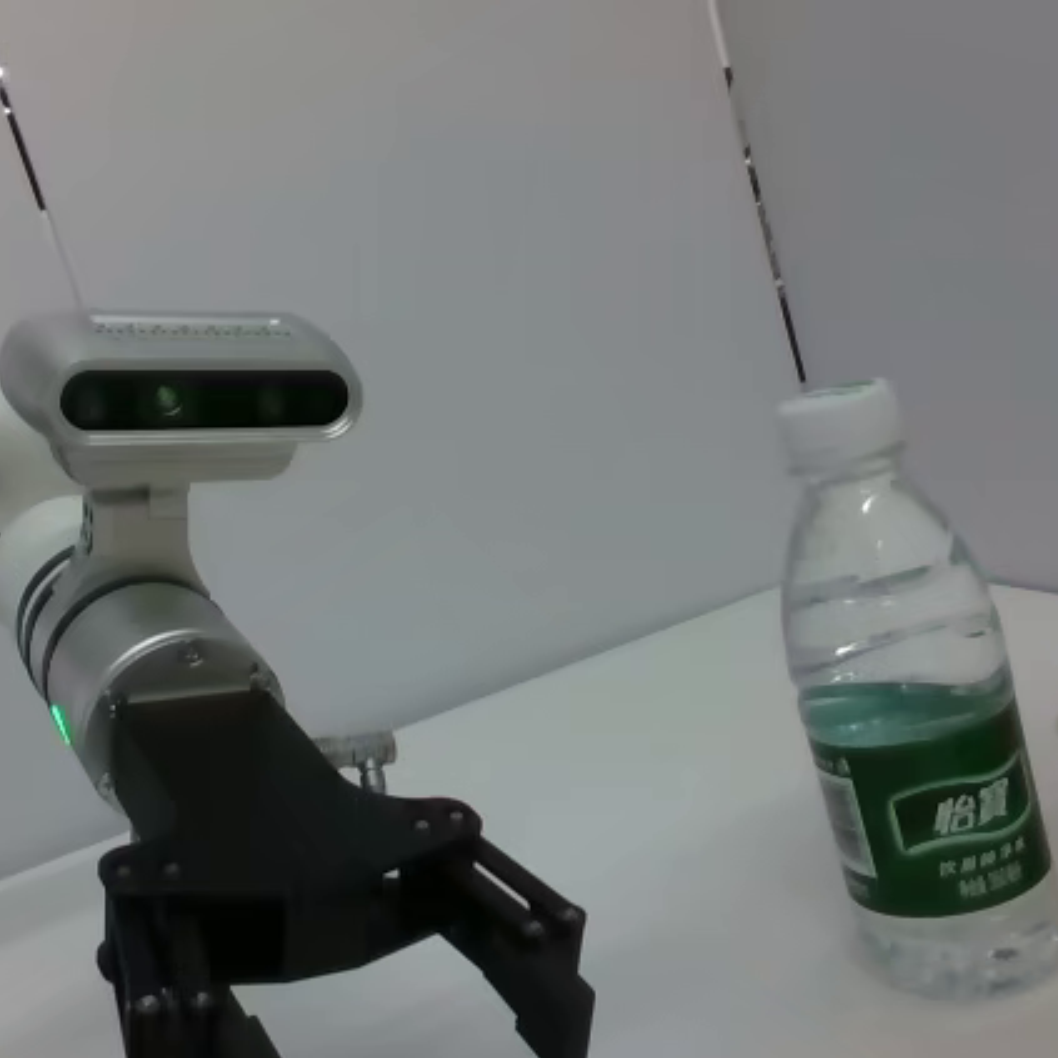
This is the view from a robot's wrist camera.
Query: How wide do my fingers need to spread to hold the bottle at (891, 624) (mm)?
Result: 59
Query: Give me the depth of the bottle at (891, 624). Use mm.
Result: 427
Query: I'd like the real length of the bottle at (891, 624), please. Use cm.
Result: 18.1
